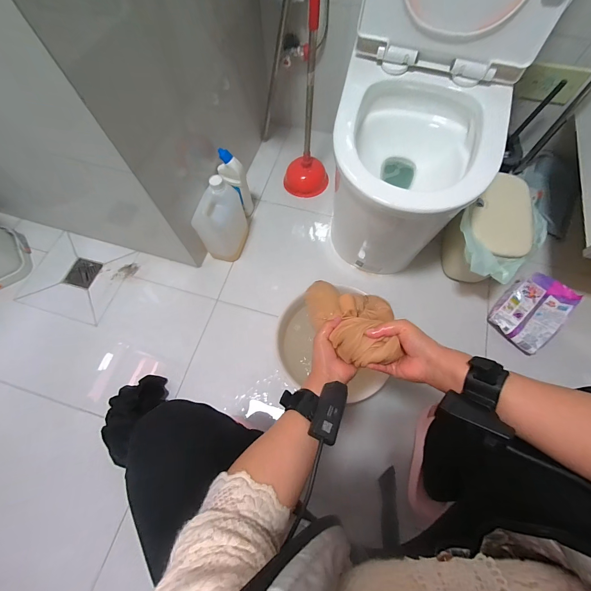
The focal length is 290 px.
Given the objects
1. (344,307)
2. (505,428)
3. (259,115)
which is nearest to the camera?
(505,428)

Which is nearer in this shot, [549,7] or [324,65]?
[549,7]

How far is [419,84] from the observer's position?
694 mm

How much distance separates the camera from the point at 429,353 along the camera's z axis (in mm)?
371

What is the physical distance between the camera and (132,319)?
87.8 centimetres

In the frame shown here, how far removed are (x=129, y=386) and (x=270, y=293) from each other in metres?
0.45

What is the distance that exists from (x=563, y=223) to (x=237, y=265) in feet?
3.63

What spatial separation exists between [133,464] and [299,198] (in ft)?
2.99

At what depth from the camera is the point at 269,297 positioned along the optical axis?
887 millimetres

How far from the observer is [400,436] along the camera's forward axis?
0.72m

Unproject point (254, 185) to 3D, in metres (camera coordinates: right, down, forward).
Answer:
(-0.154, -0.411, 1.074)

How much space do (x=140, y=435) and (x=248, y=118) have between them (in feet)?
3.52

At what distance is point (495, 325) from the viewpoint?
825 millimetres

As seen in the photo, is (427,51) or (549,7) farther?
(427,51)

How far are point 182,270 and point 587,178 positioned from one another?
1330mm

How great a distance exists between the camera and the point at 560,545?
0.618ft

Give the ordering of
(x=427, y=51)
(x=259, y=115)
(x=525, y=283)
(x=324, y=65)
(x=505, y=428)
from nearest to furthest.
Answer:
(x=505, y=428) < (x=427, y=51) < (x=525, y=283) < (x=324, y=65) < (x=259, y=115)

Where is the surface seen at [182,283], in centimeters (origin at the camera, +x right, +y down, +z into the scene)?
(-36.1, -3.9, 91.7)

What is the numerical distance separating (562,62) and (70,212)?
1.56 meters

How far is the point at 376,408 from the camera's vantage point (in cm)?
75.7

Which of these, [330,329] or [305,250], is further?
[305,250]

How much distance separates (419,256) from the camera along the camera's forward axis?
967mm

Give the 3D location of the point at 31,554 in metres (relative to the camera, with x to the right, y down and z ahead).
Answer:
(-0.632, 0.620, 0.687)
